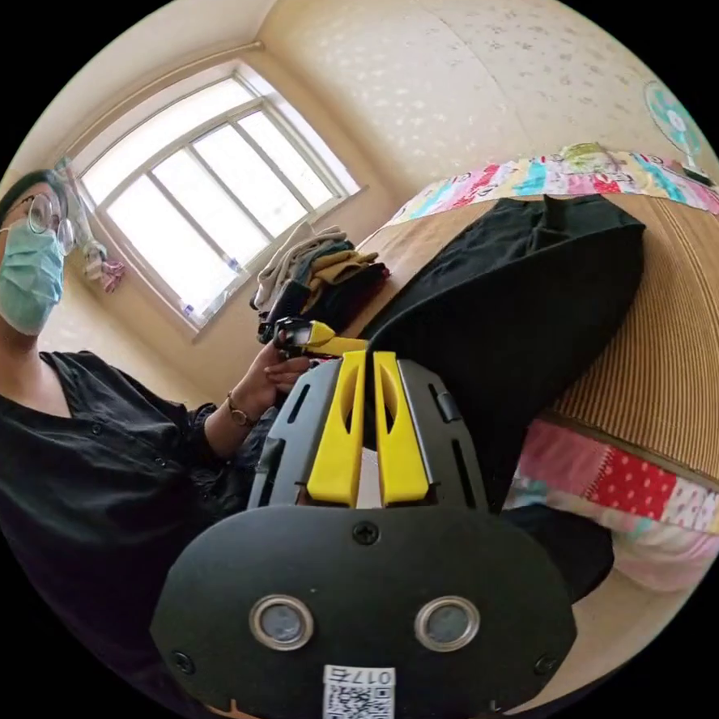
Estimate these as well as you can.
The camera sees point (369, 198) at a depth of 1.79 meters.
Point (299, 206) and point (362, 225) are 0.59 meters apart.
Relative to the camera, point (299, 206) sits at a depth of 1.70 meters.
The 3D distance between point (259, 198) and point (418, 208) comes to 1.32 meters.
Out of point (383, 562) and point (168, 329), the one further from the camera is point (168, 329).
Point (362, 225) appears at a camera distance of 1.82 meters.
